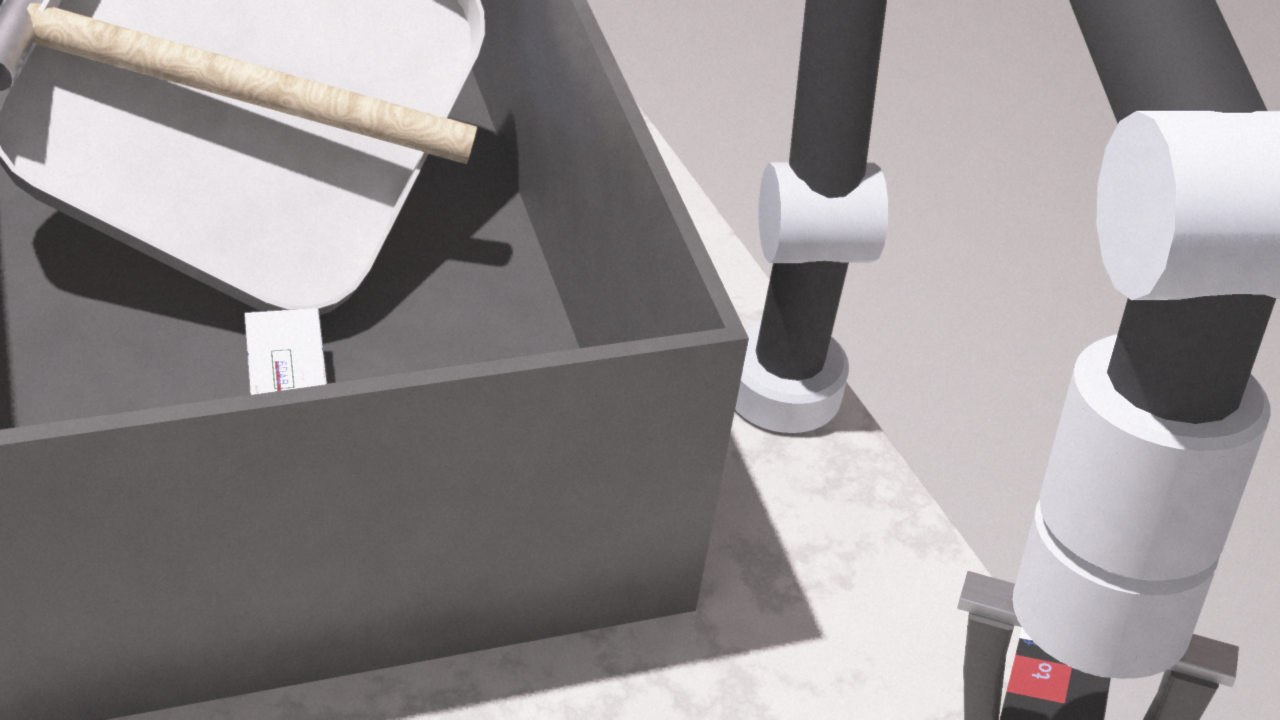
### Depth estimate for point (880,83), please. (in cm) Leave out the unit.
306.0

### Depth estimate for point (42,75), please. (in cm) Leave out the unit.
115.1

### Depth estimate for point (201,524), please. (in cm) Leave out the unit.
87.0

